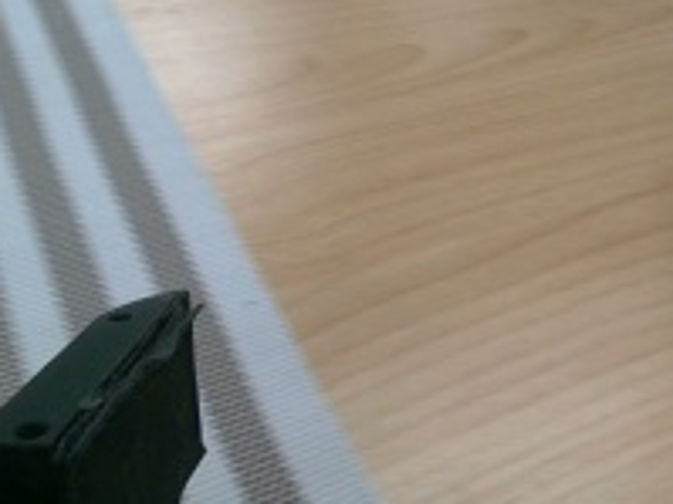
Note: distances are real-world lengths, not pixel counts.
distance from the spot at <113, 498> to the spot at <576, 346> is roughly 5.8 in
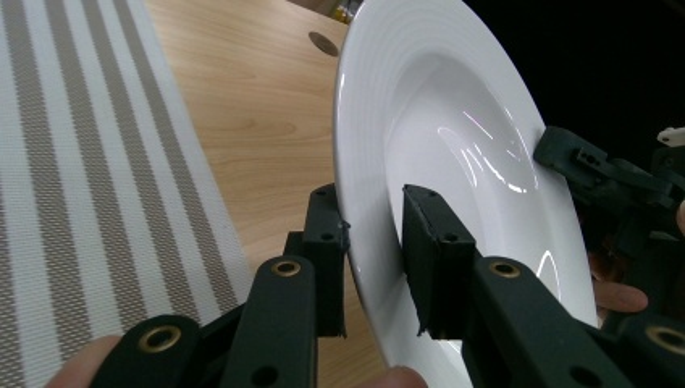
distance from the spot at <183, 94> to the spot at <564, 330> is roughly 11.0 in
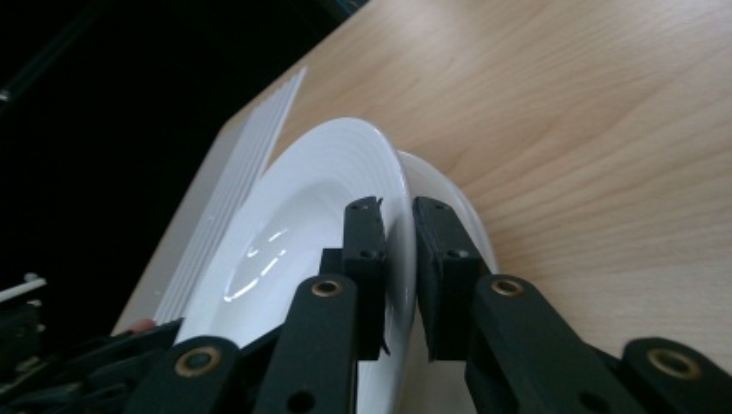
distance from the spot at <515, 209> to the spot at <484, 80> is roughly 4.1 in
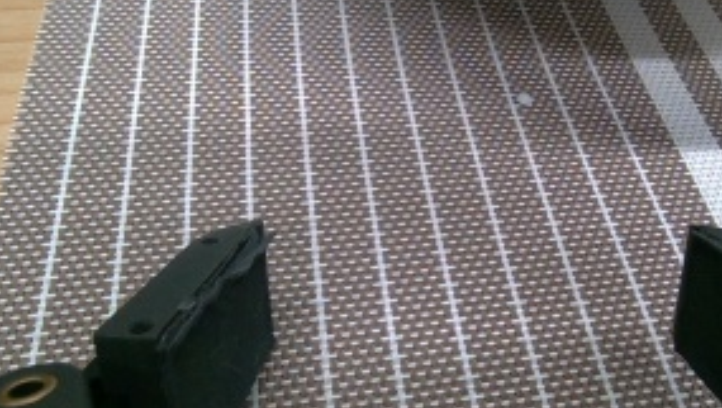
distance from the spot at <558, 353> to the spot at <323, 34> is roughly 3.9 in
